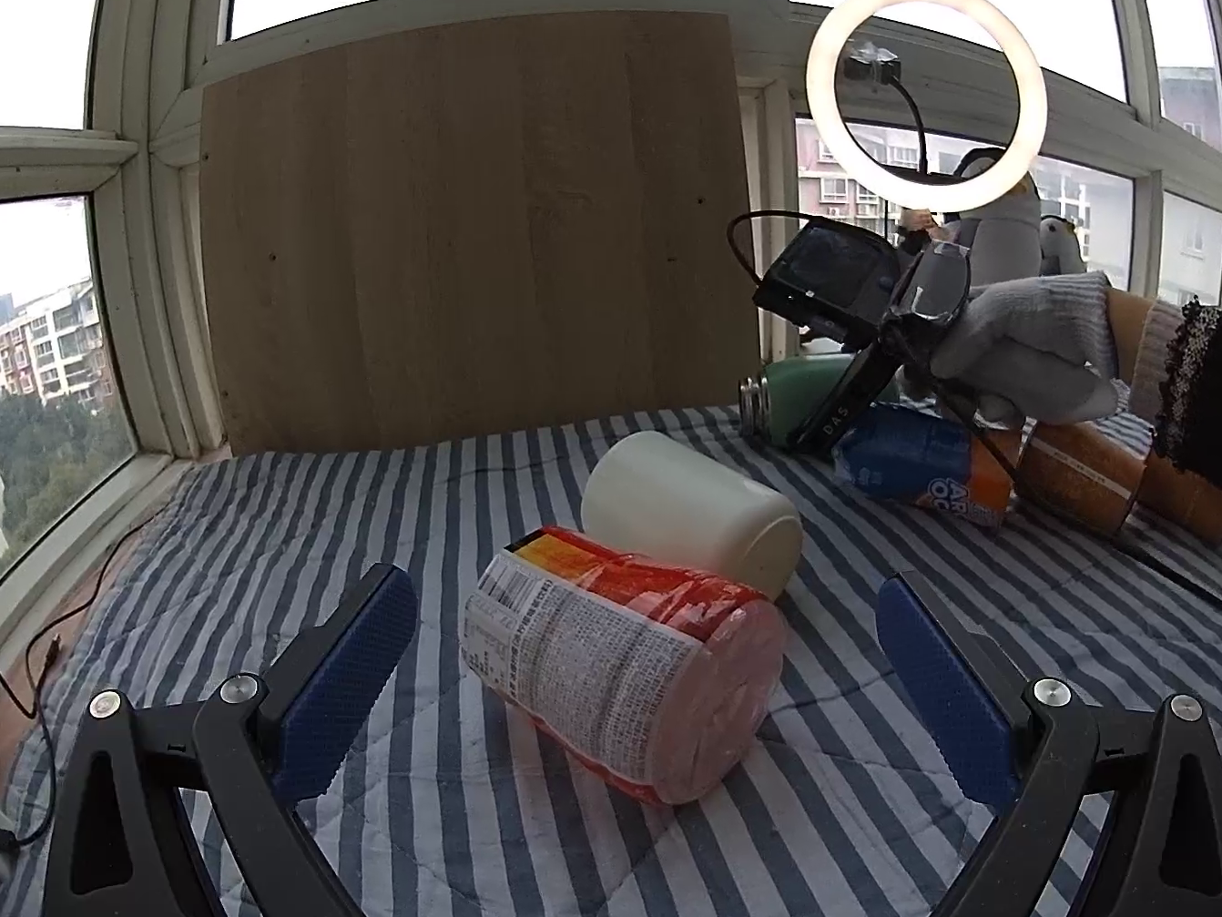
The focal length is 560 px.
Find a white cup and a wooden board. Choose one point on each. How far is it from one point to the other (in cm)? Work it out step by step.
White cup: at (691, 512), depth ≈ 25.1 cm
Wooden board: at (482, 220), depth ≈ 47.2 cm
Offset across the image ≈ 27.3 cm
Depth offset = 47.2 - 25.1 = 22.1 cm
Total distance = sqrt(offset across the image^2 + depth offset^2) = sqrt(27.3^2 + 22.1^2) = 35.1 cm
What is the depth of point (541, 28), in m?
0.44
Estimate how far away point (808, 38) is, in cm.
51.5
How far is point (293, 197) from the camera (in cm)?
42.8
